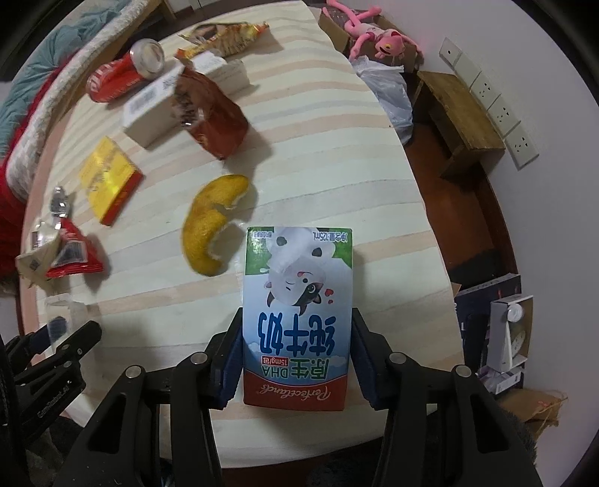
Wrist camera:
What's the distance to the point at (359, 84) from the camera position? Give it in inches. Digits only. 6
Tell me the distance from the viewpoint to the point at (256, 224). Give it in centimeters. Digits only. 14
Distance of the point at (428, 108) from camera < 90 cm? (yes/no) Yes.
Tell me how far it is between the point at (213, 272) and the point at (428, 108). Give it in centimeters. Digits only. 78
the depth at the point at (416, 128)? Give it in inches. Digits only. 24
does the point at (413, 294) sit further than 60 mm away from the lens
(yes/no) Yes.
